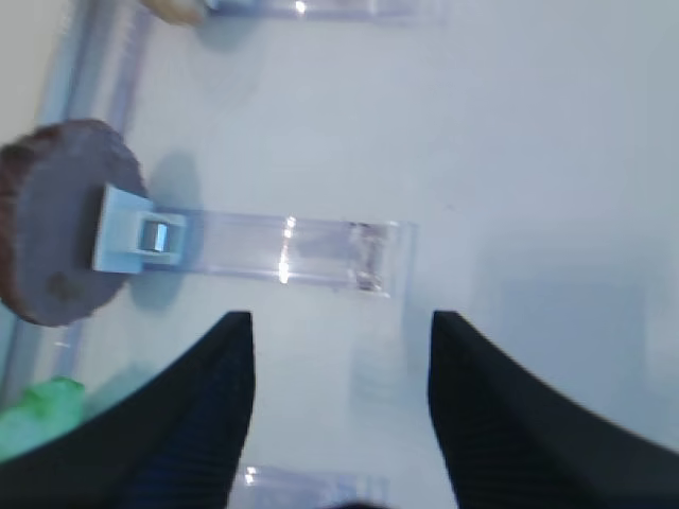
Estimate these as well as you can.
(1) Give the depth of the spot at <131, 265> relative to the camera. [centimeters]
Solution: Approx. 25.0 centimeters
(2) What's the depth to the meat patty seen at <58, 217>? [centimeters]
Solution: Approx. 20.2 centimeters
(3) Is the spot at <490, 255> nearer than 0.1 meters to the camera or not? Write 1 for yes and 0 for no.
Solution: 0
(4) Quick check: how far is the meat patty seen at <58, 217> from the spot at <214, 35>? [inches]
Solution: Approx. 5.4 inches
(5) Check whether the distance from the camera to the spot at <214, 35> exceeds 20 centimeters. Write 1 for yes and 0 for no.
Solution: 1
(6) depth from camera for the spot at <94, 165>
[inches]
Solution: Approx. 8.6 inches
